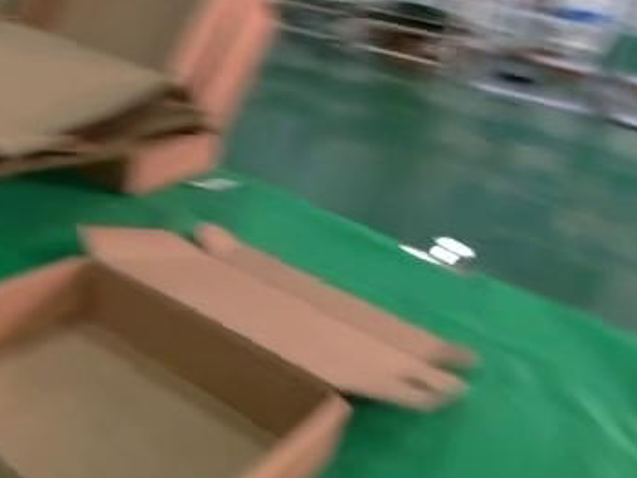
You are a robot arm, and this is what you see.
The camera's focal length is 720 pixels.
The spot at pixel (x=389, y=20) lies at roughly 508.3 cm from the camera.
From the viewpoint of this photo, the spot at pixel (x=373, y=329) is 64.7 cm away.
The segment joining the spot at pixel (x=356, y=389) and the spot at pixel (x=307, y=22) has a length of 522.1 cm.
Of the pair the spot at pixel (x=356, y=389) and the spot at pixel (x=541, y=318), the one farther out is the spot at pixel (x=541, y=318).
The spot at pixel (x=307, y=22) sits 539.6 cm from the camera.
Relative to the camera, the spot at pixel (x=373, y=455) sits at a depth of 49.7 cm.
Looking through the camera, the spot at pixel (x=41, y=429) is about 45.1 cm away.
